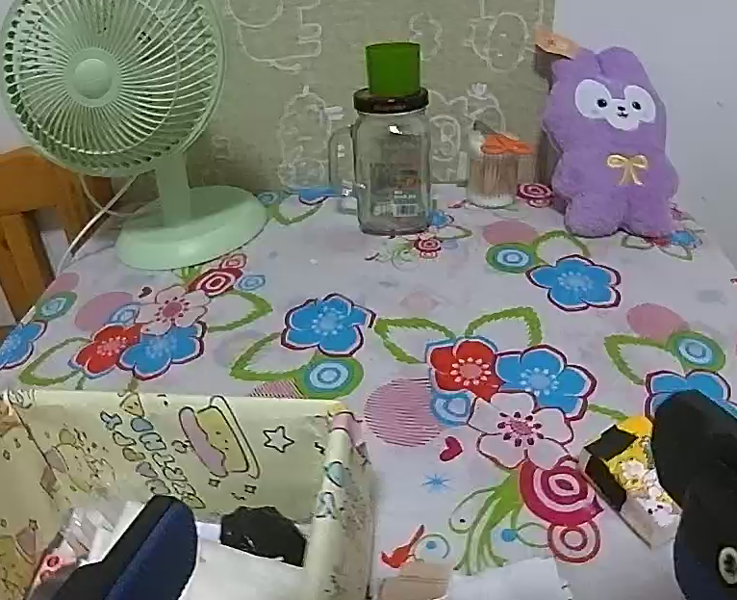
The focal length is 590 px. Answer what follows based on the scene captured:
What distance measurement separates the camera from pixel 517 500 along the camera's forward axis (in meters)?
0.32

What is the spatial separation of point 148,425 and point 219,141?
509mm

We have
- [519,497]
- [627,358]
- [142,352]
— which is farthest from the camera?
[142,352]

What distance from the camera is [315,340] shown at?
458mm

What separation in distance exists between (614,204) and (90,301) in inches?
20.73

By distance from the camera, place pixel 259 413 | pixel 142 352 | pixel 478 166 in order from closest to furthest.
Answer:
pixel 259 413 → pixel 142 352 → pixel 478 166

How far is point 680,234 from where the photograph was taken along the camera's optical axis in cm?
57.2

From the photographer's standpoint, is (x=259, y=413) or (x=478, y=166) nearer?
(x=259, y=413)

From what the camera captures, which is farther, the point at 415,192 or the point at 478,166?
the point at 478,166

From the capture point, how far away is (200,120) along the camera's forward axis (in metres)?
0.50

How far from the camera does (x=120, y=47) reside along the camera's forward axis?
42.0 centimetres

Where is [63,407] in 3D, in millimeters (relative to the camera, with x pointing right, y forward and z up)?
(-155, 268, -52)

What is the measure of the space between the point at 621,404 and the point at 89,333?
1.452ft

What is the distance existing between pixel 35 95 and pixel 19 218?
0.35m

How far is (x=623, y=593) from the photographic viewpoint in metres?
0.25

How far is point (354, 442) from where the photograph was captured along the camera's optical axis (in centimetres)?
24.5

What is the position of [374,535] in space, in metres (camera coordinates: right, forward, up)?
(0.002, 0.303, -0.127)

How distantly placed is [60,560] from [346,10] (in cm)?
59.2

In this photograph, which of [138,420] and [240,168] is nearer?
[138,420]

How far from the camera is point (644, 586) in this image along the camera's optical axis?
25.5cm

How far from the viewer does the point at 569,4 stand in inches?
23.06

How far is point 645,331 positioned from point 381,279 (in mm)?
231

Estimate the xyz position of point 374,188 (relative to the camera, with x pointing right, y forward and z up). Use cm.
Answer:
(0.5, 56.6, 10.8)
